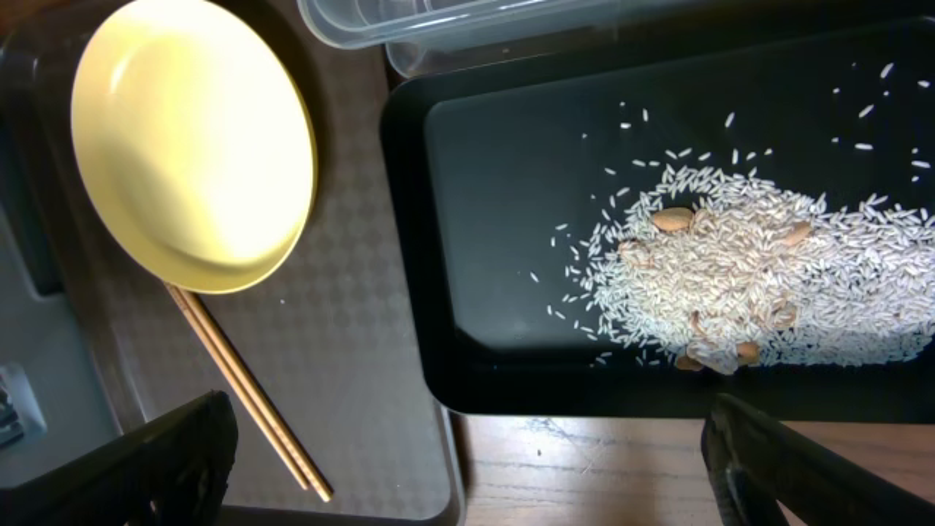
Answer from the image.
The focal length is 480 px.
<question>Does the direction the gripper faces take it within 0.008 m of the black tray @ (494, 165)?</question>
<answer>No.</answer>
<question>How far are the pincers' tips from the yellow plate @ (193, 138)?</question>
<answer>0.309 m.</answer>
<question>how much further does the gripper need to advance to be level with the black tray @ (494, 165)</question>
<answer>0.198 m.</answer>
